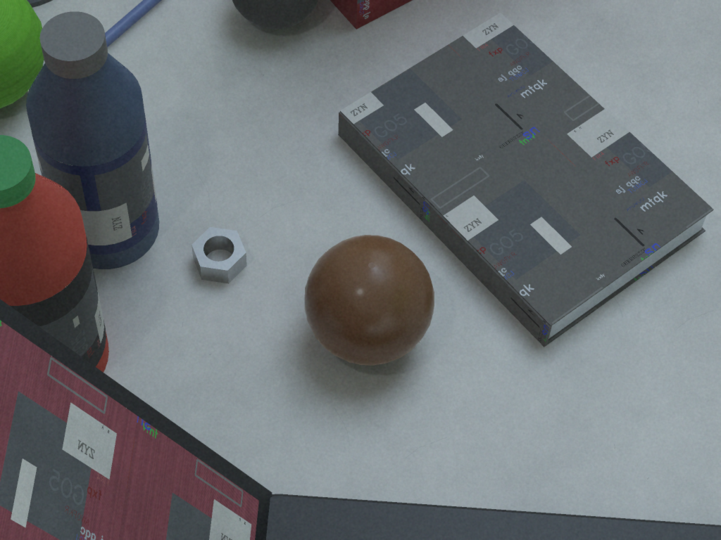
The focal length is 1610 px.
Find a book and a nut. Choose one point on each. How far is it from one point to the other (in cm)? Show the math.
Book: at (523, 176), depth: about 88.1 cm
Nut: at (215, 242), depth: about 87.0 cm
Offset across the image: about 17.1 cm
Depth offset = 88.1 - 87.0 = 1.1 cm
Total distance = sqrt(offset across the image^2 + depth offset^2) = sqrt(17.1^2 + 1.1^2) = 17.1 cm
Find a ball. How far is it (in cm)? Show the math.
Location: (369, 299)
Edges: (304, 300), (434, 300)
Size in the image = 434 - 304 = 130 px
True size: about 6.5 cm
Depth = focal length * true size / size in the image = 1610 * 6.5 / 130 = 80.5 cm
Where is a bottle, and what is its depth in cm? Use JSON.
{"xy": [95, 138], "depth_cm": 77.2}
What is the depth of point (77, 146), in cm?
77.3
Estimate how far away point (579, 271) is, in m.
0.85
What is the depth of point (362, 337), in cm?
79.5
